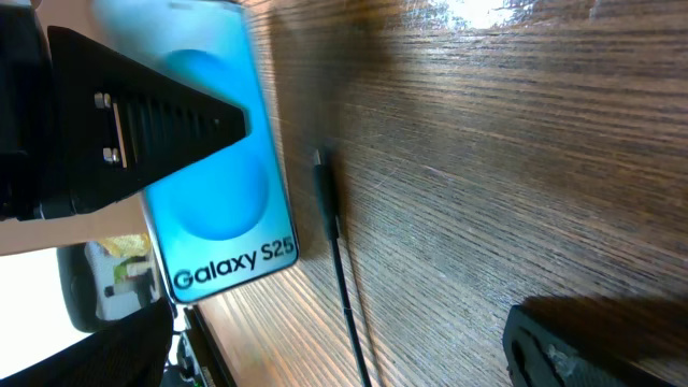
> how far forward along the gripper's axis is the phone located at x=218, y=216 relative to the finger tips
7.4 cm.
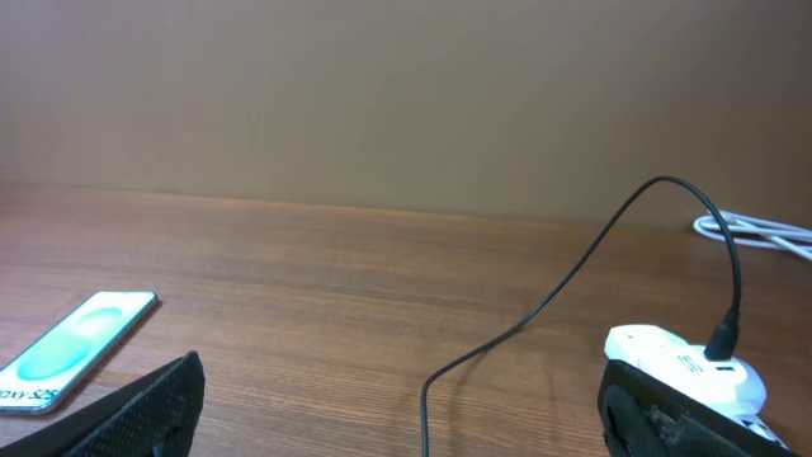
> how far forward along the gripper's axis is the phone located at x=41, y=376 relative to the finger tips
16.9 cm.
